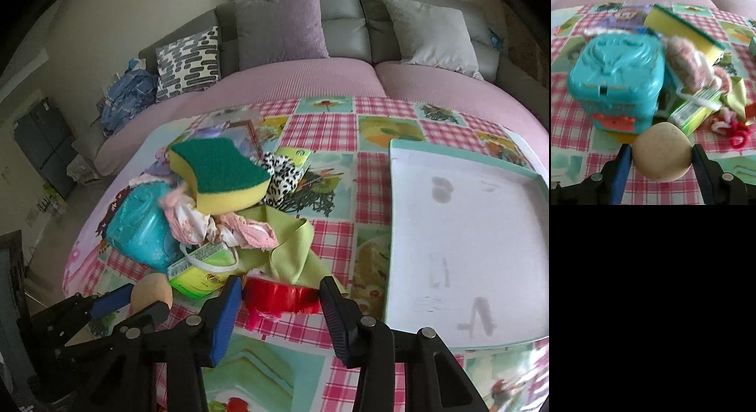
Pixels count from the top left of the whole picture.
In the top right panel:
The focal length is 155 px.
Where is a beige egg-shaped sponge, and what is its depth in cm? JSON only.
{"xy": [662, 151], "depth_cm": 11.4}
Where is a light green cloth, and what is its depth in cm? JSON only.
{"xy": [734, 96], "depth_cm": 19.6}
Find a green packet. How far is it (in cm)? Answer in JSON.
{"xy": [695, 111], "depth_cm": 14.5}
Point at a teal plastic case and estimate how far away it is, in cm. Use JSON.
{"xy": [615, 78], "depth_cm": 11.0}
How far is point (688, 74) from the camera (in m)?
0.147
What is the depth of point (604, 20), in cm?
16.7
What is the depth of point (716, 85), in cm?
16.1
